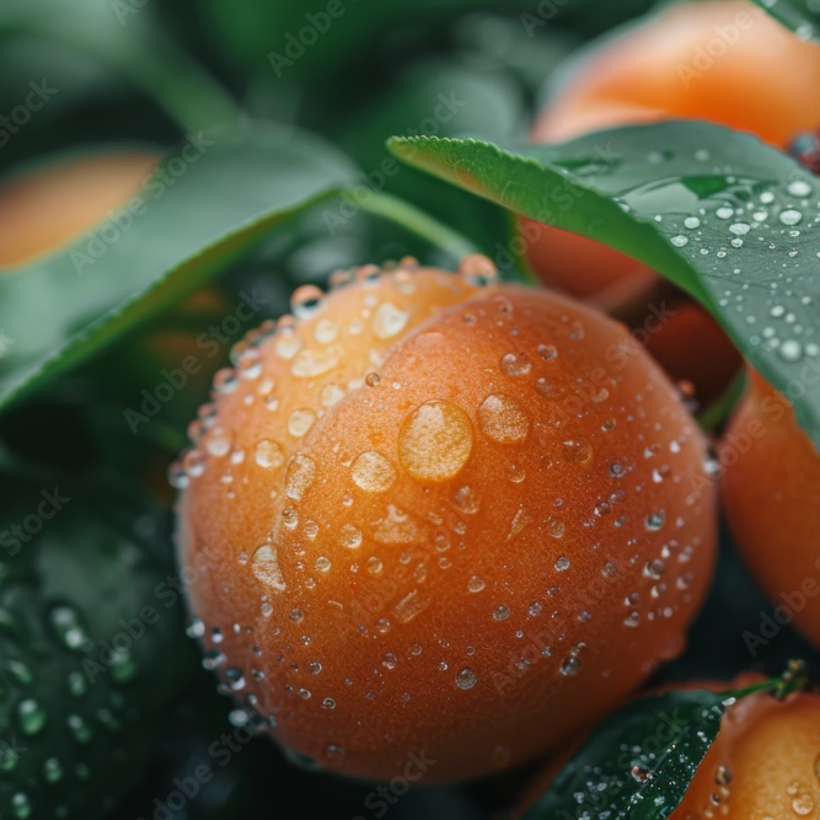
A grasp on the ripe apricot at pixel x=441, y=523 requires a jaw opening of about 4.6 centimeters.
